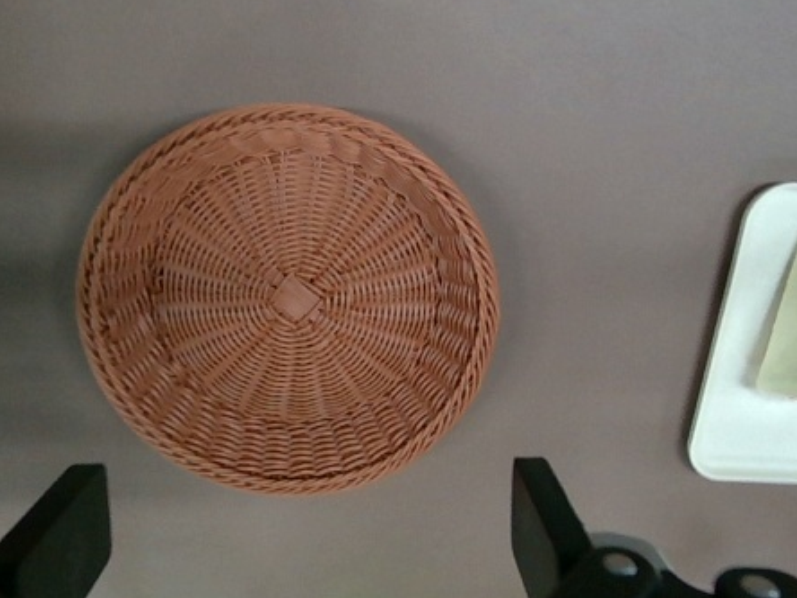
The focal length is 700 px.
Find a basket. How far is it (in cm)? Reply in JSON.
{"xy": [289, 291], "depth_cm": 52.7}
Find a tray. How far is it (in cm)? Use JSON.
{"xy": [751, 435], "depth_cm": 60.6}
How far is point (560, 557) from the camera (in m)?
0.113
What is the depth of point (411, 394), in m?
0.542
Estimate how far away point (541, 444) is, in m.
0.599
